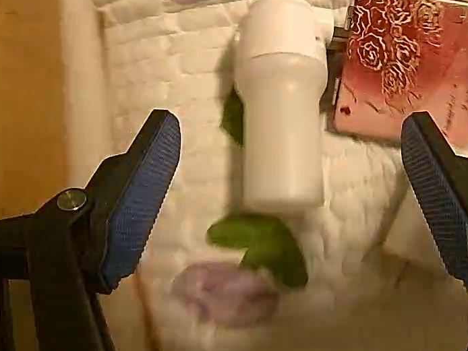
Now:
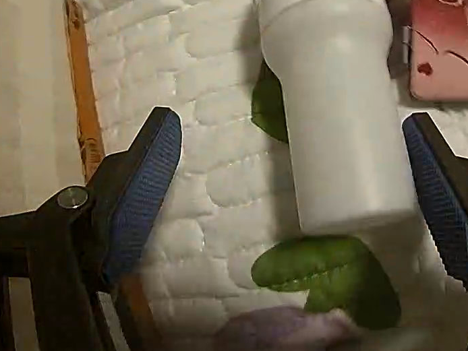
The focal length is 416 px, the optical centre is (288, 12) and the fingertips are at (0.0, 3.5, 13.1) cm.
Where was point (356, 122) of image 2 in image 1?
[291, 140]
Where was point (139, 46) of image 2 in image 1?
[143, 56]
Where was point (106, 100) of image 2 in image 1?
[115, 93]
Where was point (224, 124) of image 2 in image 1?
[200, 126]
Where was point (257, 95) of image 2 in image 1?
[227, 107]
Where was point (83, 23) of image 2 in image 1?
[104, 32]
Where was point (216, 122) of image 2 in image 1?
[195, 123]
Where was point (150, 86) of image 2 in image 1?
[149, 89]
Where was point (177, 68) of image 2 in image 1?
[170, 79]
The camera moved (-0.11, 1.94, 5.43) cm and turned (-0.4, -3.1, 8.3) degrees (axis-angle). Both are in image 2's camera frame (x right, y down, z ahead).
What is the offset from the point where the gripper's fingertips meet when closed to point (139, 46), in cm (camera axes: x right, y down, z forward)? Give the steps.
Match in image 1: (143, 56)
Lens distortion: small
Without the rotation = (143, 56) rotated by (0.4, 3.1, -8.3) degrees = (175, 71)
Parallax in x = 175 − 139 = 36 px
Pixels from centre = 175 − 288 = -113 px
Depth = (focal length × move right − pixels from centre × move ahead) ÷ parallax = (416 × (-0.11) − (-113) × 5.43) ÷ 36 = (-45.76 − (-613.59)) ÷ 36 = 567.83 ÷ 36 = 15.8 cm
Right of the camera ≈ -5.9 cm
Down from the camera ≈ 1.4 cm
From the fingertips = (right, down, depth) − fingertips = (-5.9, 1.4, 15.8) − (0.0, 3.5, 13.1) = (-5.9, -2.1, 2.7) cm
Is that point where the fingertips would close? no
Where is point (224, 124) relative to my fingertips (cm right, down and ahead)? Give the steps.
Match in image 1: (200, 126)
Lens distortion: small
Without the rotation = (200, 126) rotated by (0.4, 3.1, -8.3) degrees = (240, 132)
Parallax in x = 240 − 224 = 16 px
Pixels from centre = 240 − 288 = -48 px
Depth = (focal length × move right − pixels from centre × move ahead) ÷ parallax = (416 × (-0.11) − (-48) × 5.43) ÷ 16 = (-45.76 − (-260.64)) ÷ 16 = 214.88 ÷ 16 = 13.4 cm
Right of the camera ≈ -2.1 cm
Down from the camera ≈ 3.8 cm
From the fingertips = (right, down, depth) − fingertips = (-2.1, 3.8, 13.4) − (0.0, 3.5, 13.1) = (-2.1, 0.3, 0.3) cm
Is that point where the fingertips would close? maybe
